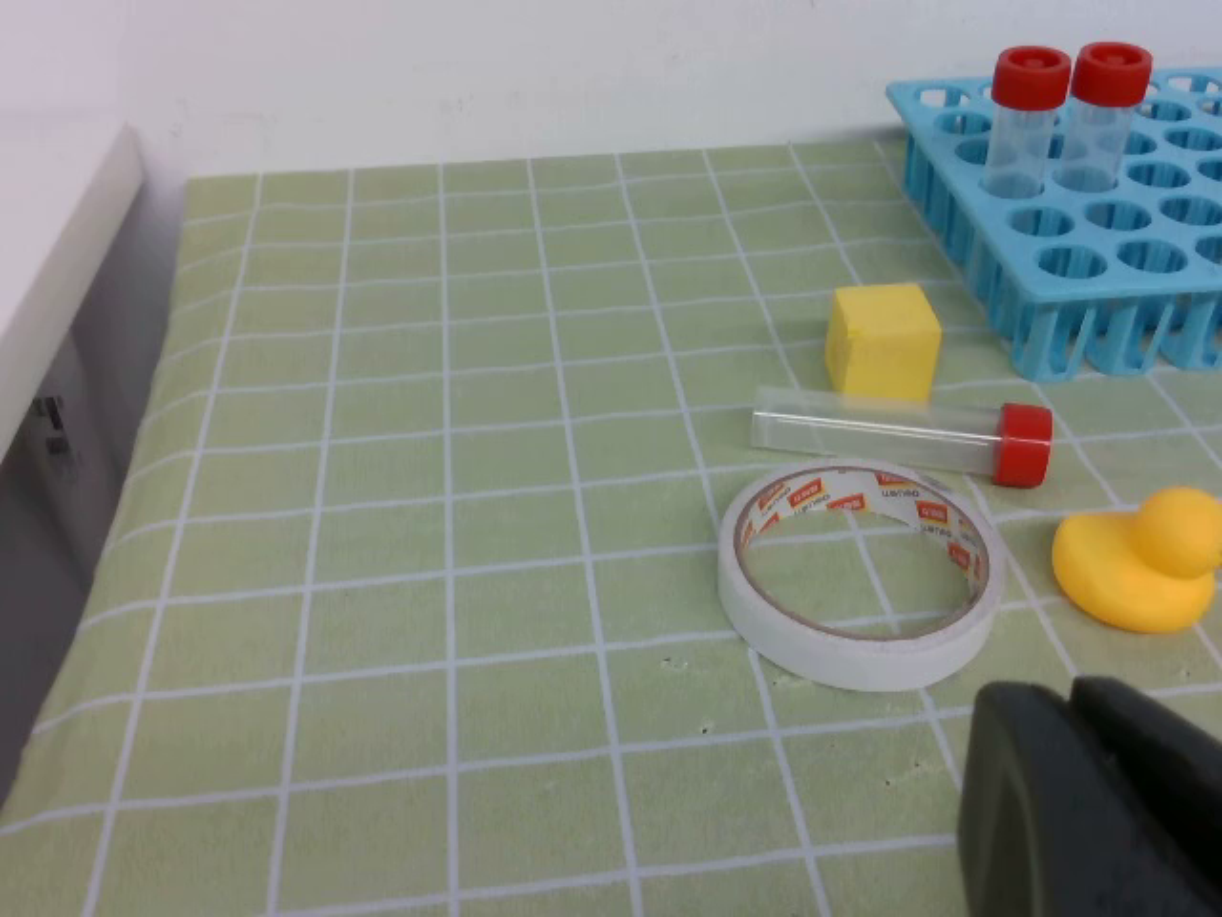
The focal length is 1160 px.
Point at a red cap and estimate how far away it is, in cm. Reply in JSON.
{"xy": [1026, 446], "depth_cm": 42.2}
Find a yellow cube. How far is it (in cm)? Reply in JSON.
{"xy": [879, 342], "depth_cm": 45.4}
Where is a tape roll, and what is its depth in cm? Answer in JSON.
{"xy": [863, 575], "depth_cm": 40.0}
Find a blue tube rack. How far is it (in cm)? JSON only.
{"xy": [1127, 230], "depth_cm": 49.7}
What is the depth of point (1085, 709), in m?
0.105
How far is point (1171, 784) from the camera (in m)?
0.093
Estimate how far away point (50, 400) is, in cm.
62.1
